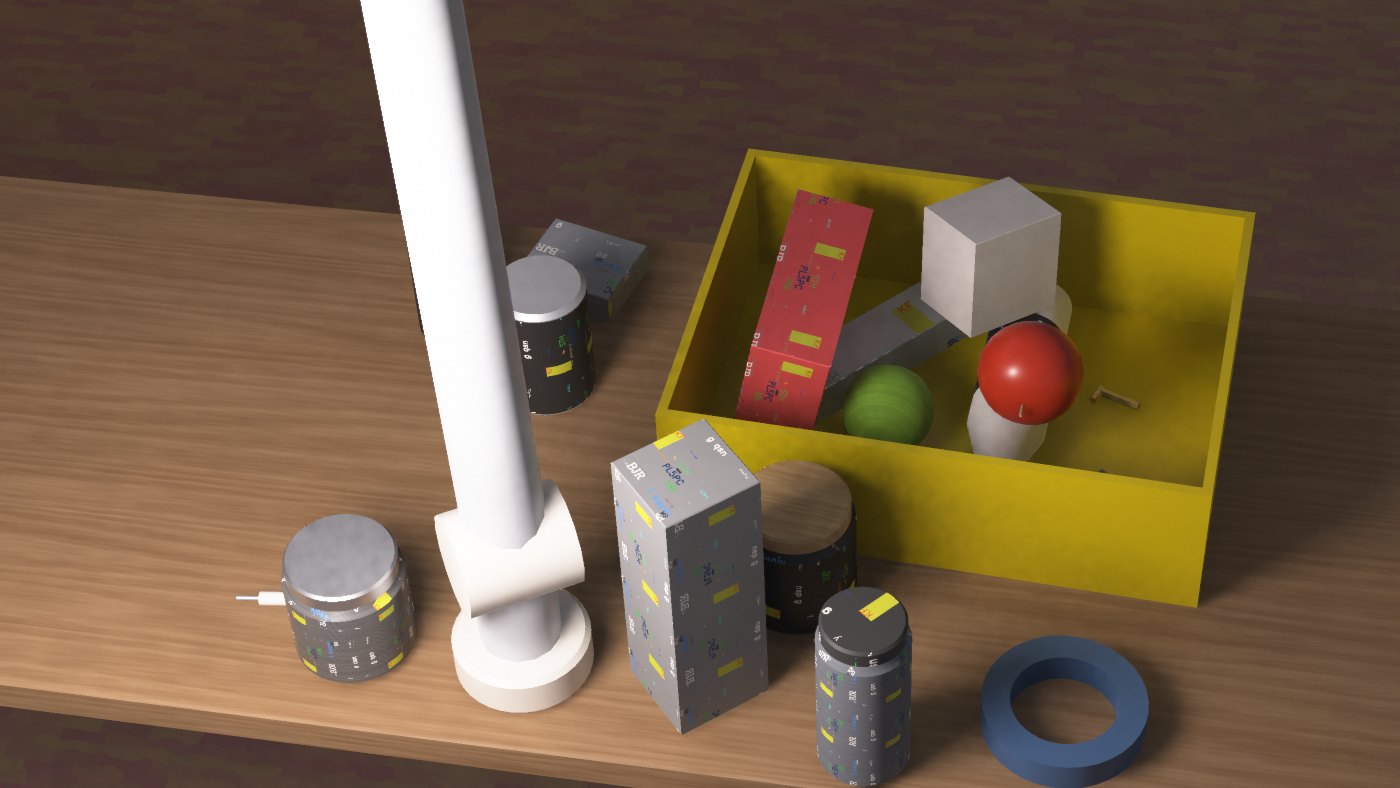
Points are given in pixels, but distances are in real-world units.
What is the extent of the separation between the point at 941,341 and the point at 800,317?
0.613ft

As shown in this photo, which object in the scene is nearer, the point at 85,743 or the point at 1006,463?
the point at 1006,463

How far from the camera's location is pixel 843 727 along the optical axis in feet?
6.036

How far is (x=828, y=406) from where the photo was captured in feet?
6.963

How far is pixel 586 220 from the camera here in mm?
3556

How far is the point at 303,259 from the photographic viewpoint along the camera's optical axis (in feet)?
7.510

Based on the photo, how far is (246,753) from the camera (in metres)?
2.976

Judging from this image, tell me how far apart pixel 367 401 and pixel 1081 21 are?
188.8cm

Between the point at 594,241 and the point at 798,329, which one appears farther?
the point at 594,241

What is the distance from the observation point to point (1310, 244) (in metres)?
3.466

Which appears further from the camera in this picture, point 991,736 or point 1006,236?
point 1006,236

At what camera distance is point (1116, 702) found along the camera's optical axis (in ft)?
6.284

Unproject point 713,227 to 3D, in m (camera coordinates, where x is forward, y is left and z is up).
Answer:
(3.536, -0.017, 0.215)

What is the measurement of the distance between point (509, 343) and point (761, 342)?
29.6cm

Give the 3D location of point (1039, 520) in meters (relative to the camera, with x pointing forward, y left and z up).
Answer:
(1.961, -0.243, -0.091)

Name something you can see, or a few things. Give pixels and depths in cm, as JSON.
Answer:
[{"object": "plug", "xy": [265, 598], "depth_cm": 201.9}, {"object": "can", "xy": [553, 332], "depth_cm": 208.2}]

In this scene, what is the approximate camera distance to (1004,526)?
197.4 cm

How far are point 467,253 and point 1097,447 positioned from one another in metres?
0.615
